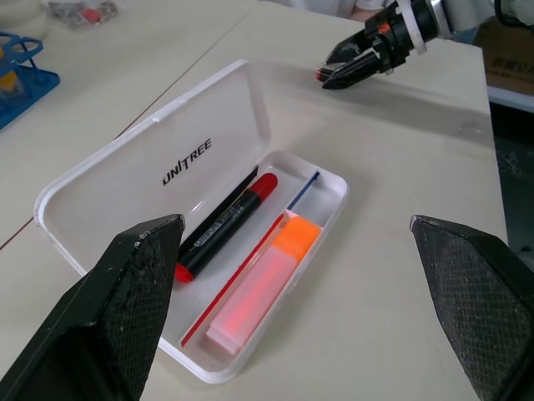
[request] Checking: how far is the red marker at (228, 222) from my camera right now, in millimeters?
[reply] 262 mm
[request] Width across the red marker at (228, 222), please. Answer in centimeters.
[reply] 1.7 cm
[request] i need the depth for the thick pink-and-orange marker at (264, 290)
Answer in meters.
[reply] 0.235 m
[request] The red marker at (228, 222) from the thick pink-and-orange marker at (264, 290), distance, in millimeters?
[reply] 61 mm
